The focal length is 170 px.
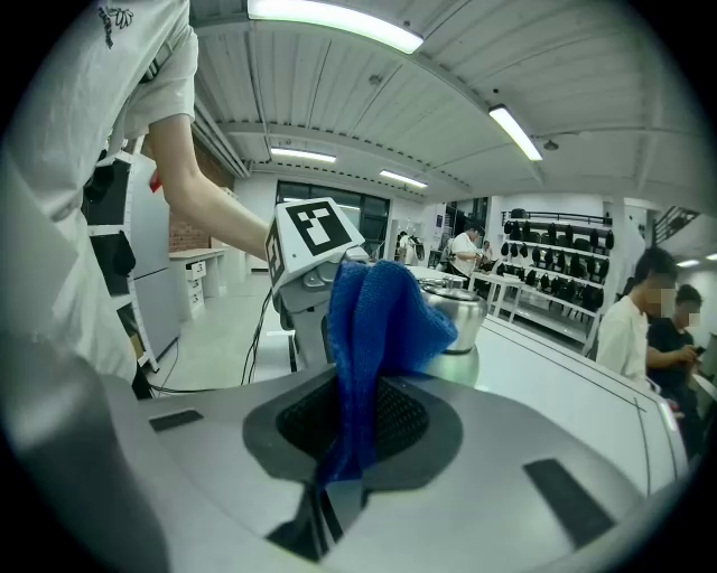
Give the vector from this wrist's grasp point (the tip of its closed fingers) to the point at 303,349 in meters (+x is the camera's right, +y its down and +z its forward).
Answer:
(-0.038, -0.001, 0.018)

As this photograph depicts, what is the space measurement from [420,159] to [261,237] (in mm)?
3827

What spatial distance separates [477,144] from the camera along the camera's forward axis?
186.8 cm

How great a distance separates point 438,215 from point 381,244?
2.237m

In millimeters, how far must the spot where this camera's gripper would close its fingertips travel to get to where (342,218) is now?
132

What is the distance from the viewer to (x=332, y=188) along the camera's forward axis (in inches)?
170.56

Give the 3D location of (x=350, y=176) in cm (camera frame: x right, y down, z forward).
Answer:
(-28.2, -299.7, 419.4)

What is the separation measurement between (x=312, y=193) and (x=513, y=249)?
16.061 feet

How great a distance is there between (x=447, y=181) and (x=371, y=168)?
1.821m

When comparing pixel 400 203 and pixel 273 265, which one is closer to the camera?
pixel 273 265

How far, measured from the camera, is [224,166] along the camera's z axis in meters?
2.563

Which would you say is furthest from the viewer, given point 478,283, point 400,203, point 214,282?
point 400,203

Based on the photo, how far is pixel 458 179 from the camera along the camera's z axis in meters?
3.268

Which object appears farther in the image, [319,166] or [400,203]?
[400,203]

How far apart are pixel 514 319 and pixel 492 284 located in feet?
2.540

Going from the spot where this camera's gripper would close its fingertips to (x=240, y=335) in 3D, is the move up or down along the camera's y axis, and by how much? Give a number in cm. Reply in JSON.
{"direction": "down", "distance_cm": 46.8}

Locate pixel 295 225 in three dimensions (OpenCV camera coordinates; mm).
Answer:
(-54, -49, 130)

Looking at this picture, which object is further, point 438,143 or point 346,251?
point 438,143

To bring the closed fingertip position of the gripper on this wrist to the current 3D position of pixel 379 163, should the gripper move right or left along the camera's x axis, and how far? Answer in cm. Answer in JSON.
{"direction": "right", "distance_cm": 43.3}

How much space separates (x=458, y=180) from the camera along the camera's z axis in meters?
3.352

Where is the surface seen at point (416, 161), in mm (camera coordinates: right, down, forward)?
(1144, -2511, 2905)

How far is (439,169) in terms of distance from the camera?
10.037 ft

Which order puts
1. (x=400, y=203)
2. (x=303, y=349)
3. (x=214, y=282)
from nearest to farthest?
(x=303, y=349) < (x=214, y=282) < (x=400, y=203)

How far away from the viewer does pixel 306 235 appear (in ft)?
0.438

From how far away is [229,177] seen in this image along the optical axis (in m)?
2.910

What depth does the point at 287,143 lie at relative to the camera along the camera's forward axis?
2549mm

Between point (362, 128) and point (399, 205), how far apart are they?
9.346 ft
